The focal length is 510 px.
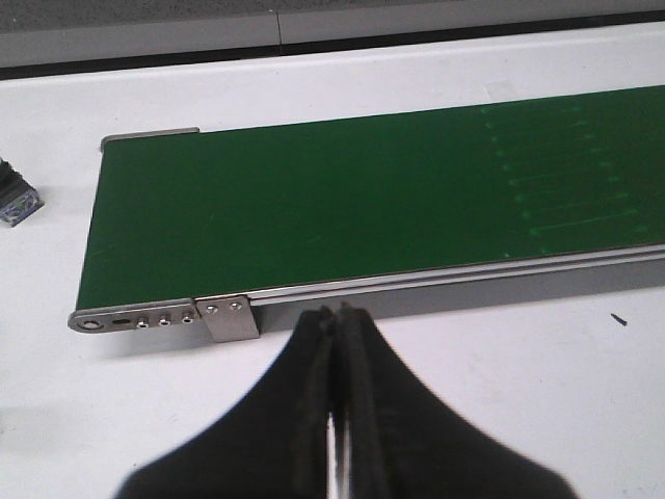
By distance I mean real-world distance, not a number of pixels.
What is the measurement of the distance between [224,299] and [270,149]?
13.1 centimetres

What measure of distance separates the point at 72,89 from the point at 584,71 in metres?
0.544

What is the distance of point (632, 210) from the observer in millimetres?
361

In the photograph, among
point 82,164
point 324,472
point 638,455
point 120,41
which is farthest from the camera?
point 120,41

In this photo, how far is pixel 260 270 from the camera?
34.2cm

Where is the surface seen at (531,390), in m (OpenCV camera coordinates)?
(0.140, 0.116, 0.362)

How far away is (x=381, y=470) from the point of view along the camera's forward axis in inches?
2.49

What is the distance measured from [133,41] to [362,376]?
21.72 inches

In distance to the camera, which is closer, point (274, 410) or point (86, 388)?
point (274, 410)

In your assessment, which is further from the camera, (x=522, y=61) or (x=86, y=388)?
(x=522, y=61)

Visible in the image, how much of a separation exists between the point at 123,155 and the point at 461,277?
10.75 inches

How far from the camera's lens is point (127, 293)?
1.095ft

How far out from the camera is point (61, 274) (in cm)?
42.3

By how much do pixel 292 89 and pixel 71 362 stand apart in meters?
0.328

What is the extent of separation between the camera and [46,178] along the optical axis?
18.87 inches

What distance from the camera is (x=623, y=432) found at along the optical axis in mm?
345

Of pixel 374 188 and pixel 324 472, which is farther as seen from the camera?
pixel 374 188

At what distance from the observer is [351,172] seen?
38.8cm

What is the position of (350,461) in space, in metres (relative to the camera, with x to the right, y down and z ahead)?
(0.003, 0.035, 0.076)

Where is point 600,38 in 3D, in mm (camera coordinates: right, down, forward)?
(299, -210, 576)

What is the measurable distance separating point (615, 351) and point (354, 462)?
1.223 ft

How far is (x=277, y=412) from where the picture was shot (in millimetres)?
75

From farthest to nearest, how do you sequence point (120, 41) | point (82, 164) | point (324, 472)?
point (120, 41)
point (82, 164)
point (324, 472)
